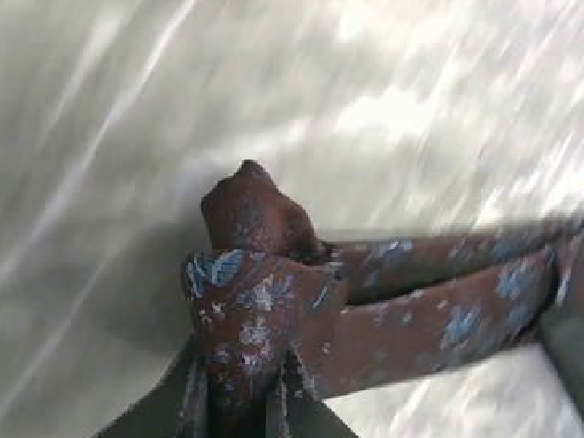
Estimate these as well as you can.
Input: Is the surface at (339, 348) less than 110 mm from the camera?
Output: no
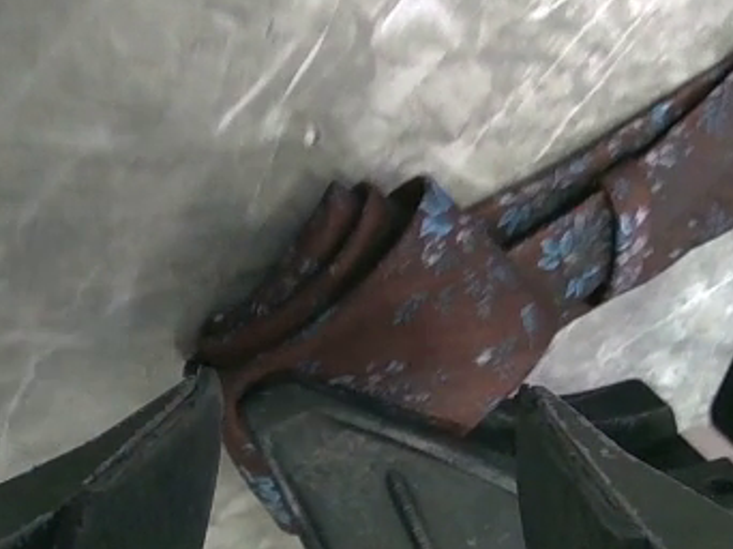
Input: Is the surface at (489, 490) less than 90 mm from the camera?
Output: no
